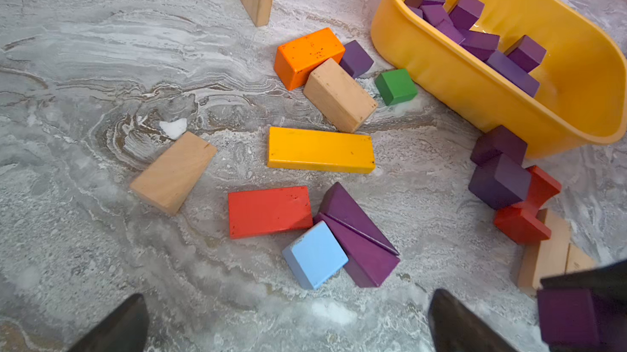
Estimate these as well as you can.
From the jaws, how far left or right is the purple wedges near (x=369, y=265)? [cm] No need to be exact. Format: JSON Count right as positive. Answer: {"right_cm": 5}
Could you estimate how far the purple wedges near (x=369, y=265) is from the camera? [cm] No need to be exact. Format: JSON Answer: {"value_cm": 19}
